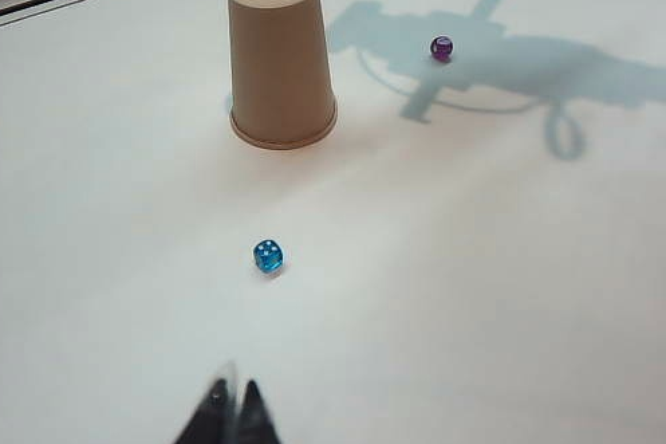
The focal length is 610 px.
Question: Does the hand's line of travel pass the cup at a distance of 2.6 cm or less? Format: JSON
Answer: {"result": false}

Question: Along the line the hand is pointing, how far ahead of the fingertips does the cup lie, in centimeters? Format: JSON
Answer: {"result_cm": 27.0}

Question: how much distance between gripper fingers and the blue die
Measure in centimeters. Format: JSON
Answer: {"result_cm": 21.6}

